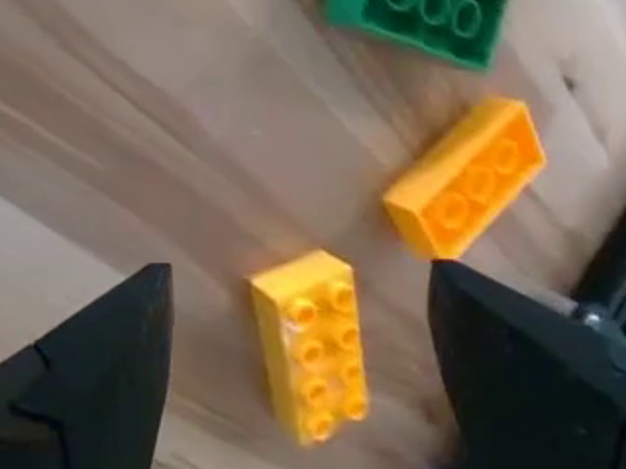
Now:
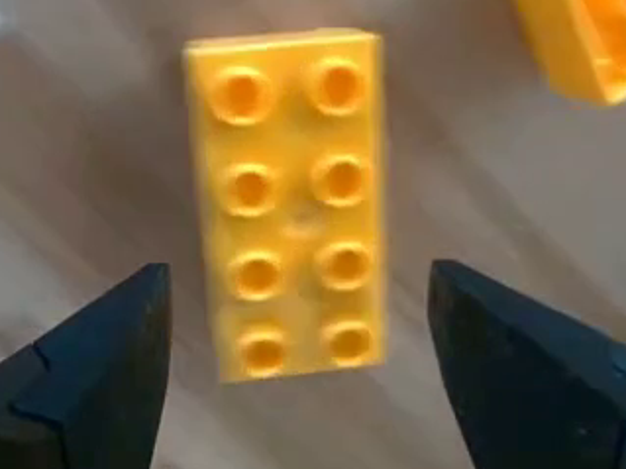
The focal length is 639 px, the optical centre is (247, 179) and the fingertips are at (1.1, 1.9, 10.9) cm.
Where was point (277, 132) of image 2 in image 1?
[320, 323]
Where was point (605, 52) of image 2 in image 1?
[438, 243]
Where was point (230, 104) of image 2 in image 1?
[300, 318]
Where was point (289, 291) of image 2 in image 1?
[330, 392]
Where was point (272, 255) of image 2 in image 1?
[323, 380]
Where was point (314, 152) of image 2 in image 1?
[337, 328]
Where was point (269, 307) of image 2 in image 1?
[322, 403]
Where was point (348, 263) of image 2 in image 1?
[352, 371]
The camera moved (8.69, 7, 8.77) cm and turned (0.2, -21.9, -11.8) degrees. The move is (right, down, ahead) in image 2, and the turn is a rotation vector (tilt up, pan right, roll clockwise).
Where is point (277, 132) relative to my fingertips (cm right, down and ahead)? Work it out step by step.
Match in image 1: (320, 323)
Lens distortion: small
With the camera's turn undone = (320, 323) rotated by (-0.2, 21.9, 11.8) degrees = (553, 383)
Parallax in x = 553 - 277 = 276 px
Pixels from centre = 553 - 247 = 306 px
Depth = (focal length * move right - pixels from centre * move ahead) / parallax = (639 * 8.69 - 306 * 8.77) / 276 = (5552.91 - 2683.62) / 276 = 2869.29 / 276 = 10.4 cm
Right of the camera = (x - centre x) * depth / focal length = (277 - 247) * 10.4 / 639 = 0.5 cm
Down from the camera = (y - centre y) * depth / focal length = (132 - 179) * 10.4 / 639 = -0.8 cm
Offset = (right, down, depth) - fingertips = (0.5, -0.8, 10.4) - (1.1, 1.9, 10.9) = (-0.6, -2.7, -0.5) cm
Would the fingertips close on that exact spot? no
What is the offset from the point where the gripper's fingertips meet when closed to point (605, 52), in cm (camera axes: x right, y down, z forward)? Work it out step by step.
Match in image 1: (438, 243)
Lens distortion: small
With the camera's turn undone = (438, 243) rotated by (-0.2, 21.9, 11.8) degrees = (731, 334)
Parallax in y = 334 - 52 = 282 px
Pixels from centre = 334 - 179 = 155 px
Depth = (focal length * move down - pixels from centre * move ahead) / parallax = (639 * 7 - 155 * 8.77) / 282 = (4473 - 1359.35) / 282 = 3113.65 / 282 = 11.0 cm
Right of the camera = (x - centre x) * depth / focal length = (605 - 247) * 11.0 / 639 = 6.2 cm
Down from the camera = (y - centre y) * depth / focal length = (52 - 179) * 11.0 / 639 = -2.2 cm
Offset = (right, down, depth) - fingertips = (6.2, -2.2, 11.0) - (1.1, 1.9, 10.9) = (5.1, -4.1, 0.1) cm
Would the fingertips close on that exact spot? no
